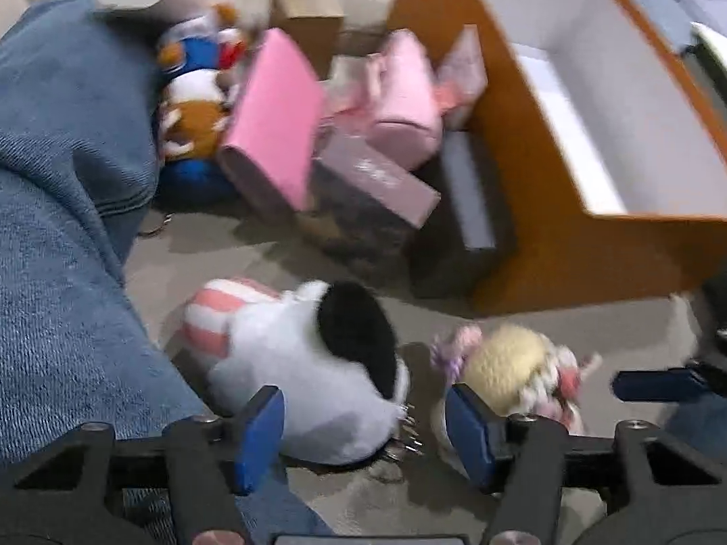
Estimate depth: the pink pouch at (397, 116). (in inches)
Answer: It's about 10.2 inches away.
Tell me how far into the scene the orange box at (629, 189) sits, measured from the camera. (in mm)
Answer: Around 423 millimetres.
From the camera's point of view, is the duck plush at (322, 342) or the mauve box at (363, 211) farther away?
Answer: The mauve box is further.
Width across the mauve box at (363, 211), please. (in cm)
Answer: I'd say 6.0 centimetres.
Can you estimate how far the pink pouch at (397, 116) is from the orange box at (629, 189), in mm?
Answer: About 281 millimetres apart.
